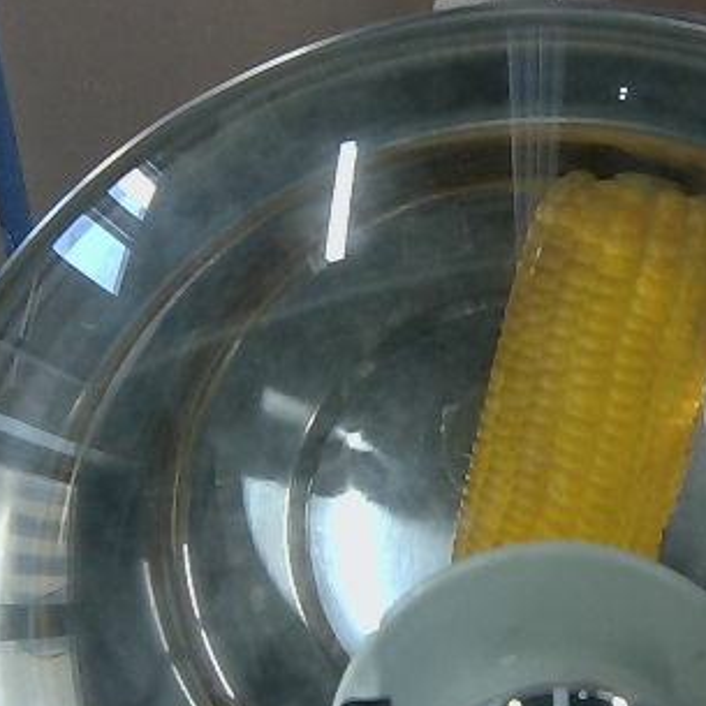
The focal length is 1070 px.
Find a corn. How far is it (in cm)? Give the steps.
Location: (621, 362)
Endpoints: (497, 351), (704, 407)
Apparent size = sqrt((704 - 497)^2 + (407 - 351)^2) = 214 px
Real size ≈ 4.9 cm
Depth = focal length * real size / apparent size = 1070 * 4.9 / 214 = 24.5 cm
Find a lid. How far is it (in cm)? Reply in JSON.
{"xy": [144, 498], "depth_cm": 24.1}
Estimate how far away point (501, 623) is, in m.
0.158
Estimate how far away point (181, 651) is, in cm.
26.0
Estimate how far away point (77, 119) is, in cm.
32.3
